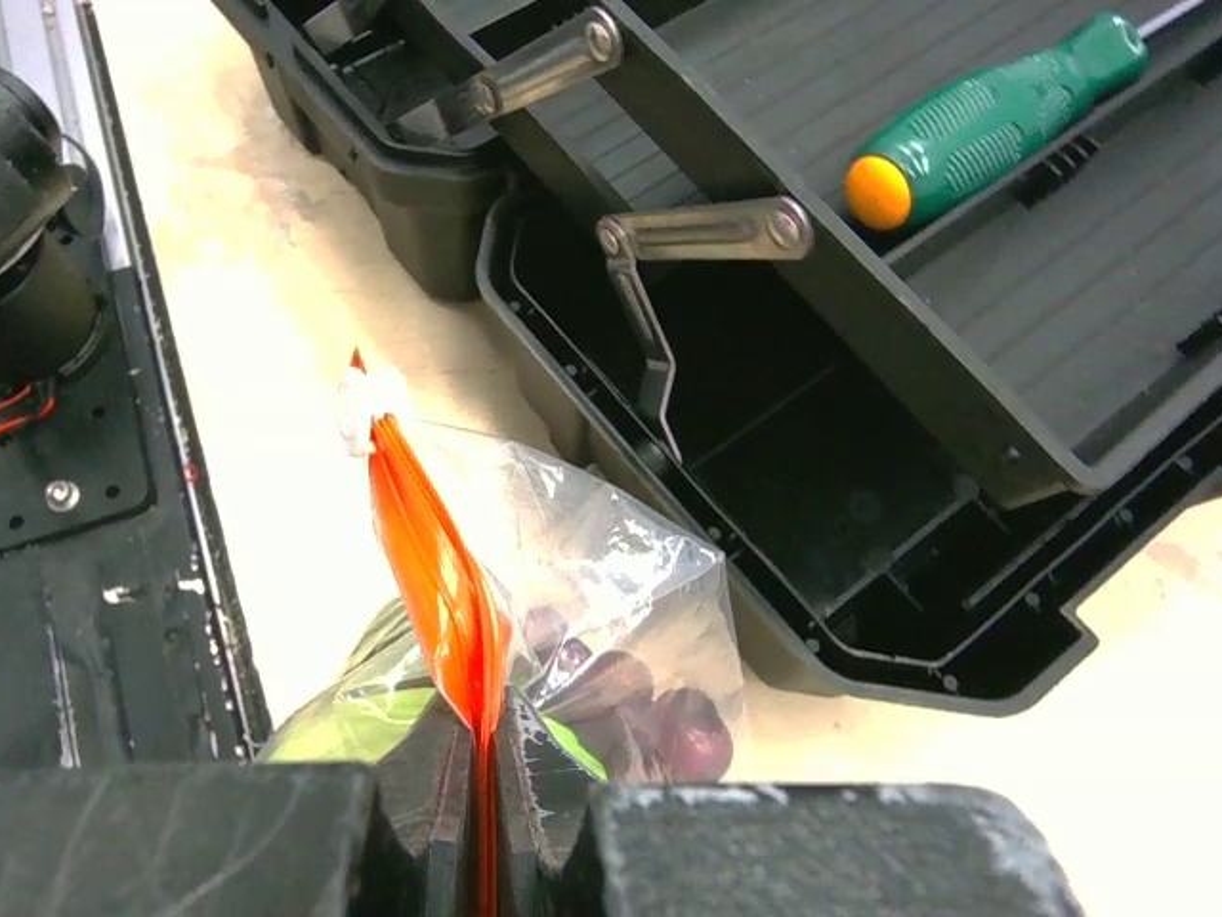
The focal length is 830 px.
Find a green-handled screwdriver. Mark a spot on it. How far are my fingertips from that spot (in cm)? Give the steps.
Where the fingertips would meet: pixel (484, 674), depth ≈ 14.6 cm
Green-handled screwdriver: pixel (986, 123), depth ≈ 17.5 cm
Ahead = object depth − fingertip depth = 17.5 − 14.6 = 2.9 cm
Right of the fingertips ≈ 10.7 cm
Down from the fingertips ≈ -11.0 cm
Total distance = √(ahead² + right² + down²) = √(2.9² + 10.7² + (-11.0)²) = 15.6 cm
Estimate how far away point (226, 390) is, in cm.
38.1
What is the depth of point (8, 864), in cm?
3.0
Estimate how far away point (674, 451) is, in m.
0.25
